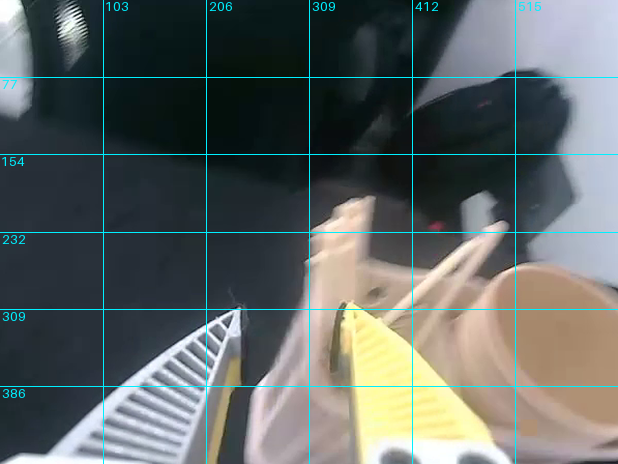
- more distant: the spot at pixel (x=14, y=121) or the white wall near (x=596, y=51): The white wall near (x=596, y=51).
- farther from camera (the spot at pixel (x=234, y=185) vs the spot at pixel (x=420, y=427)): The spot at pixel (x=234, y=185).
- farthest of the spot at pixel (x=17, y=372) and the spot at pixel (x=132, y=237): The spot at pixel (x=132, y=237).
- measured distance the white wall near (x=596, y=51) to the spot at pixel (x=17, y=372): 44.2 in.
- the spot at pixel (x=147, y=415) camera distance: 3.3 in.
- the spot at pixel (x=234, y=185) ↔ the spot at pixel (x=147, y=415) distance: 14.2 in.
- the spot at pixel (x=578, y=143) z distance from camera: 39.5 in.
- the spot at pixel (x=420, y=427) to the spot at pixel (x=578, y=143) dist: 42.8 in.
